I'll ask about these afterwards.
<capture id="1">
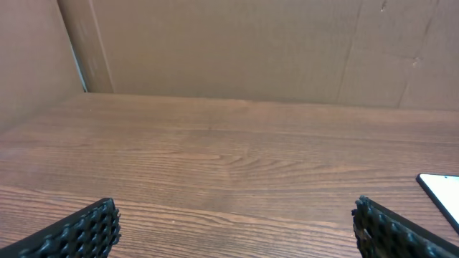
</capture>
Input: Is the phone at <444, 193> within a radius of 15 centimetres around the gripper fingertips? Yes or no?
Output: No
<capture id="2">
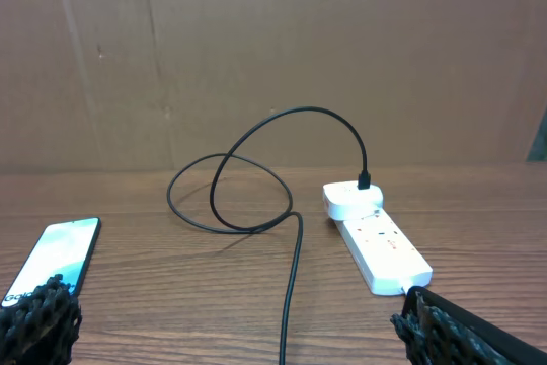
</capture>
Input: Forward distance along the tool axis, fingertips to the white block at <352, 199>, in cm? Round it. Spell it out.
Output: Twenty-nine centimetres
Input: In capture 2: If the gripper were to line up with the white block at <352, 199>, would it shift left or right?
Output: Right
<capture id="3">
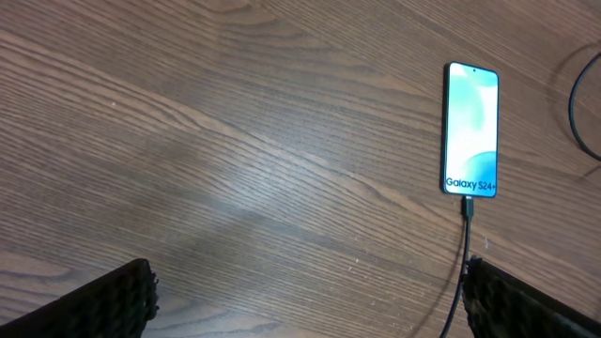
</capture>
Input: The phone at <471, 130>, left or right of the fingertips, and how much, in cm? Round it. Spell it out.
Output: Twenty centimetres to the right
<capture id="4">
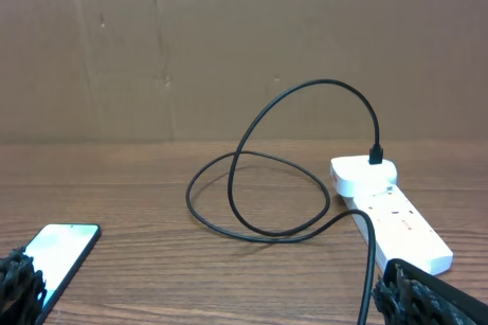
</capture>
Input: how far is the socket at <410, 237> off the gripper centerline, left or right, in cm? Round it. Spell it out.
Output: Nineteen centimetres to the right
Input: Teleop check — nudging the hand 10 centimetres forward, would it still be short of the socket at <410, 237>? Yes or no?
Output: Yes
